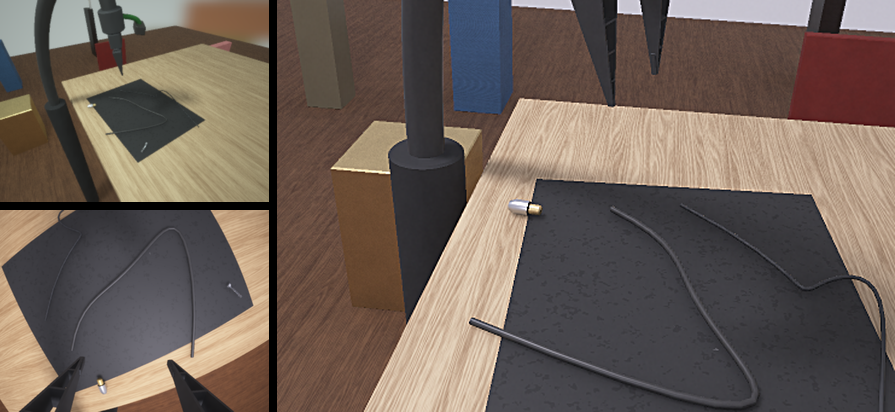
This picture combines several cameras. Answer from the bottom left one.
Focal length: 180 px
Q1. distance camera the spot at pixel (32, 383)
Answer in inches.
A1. It's roughly 14.3 inches from the lens.

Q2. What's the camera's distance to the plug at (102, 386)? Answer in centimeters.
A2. Roughly 33.9 centimeters from the viewpoint.

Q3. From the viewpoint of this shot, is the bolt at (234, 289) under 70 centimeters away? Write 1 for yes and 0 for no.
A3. 1

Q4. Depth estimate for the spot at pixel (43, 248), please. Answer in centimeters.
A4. Somewhere near 31.2 centimeters.

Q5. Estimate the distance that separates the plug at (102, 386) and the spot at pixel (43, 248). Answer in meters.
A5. About 0.296 meters, straight-line.

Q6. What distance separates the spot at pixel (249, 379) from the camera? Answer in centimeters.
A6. Depth: 135.6 centimeters.

